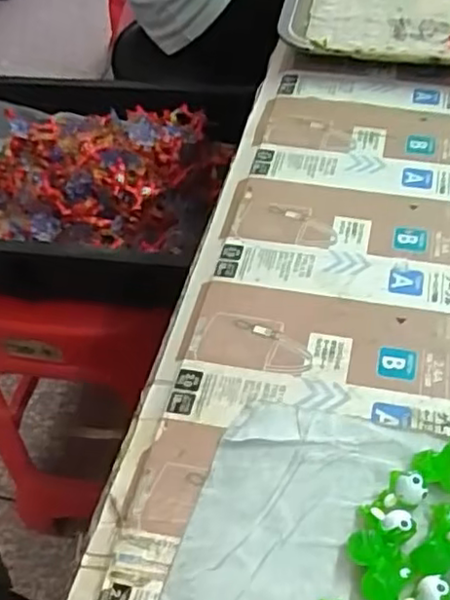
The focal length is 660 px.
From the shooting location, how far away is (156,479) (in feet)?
1.010

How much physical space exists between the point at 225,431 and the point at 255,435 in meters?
0.015

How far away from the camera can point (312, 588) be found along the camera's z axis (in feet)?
0.873

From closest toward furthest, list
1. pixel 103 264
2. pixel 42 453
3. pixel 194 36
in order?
pixel 103 264, pixel 194 36, pixel 42 453

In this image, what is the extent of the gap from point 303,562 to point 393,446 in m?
0.072

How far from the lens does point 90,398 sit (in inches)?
50.51

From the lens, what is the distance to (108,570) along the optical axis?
283 mm

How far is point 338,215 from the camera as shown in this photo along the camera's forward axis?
419mm

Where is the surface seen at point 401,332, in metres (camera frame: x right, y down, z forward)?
(0.097, 0.018, 0.354)

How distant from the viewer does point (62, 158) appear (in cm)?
80.2

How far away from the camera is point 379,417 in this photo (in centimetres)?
31.8

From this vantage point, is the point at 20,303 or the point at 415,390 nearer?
the point at 415,390

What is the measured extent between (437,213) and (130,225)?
43.9 cm

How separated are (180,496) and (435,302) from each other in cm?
18.0

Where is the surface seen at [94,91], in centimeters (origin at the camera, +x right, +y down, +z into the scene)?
(-16.5, -26.6, 88.6)

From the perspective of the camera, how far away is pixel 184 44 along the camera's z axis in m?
1.076

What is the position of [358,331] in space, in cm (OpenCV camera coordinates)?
(7.3, 1.8, 35.4)

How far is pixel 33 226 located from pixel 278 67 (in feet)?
1.227

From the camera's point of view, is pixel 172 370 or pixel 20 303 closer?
pixel 172 370

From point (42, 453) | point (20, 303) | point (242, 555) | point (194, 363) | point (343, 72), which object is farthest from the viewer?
point (42, 453)

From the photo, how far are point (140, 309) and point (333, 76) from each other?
334 mm

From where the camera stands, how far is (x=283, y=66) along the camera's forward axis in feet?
1.739

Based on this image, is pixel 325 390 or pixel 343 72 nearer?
pixel 325 390
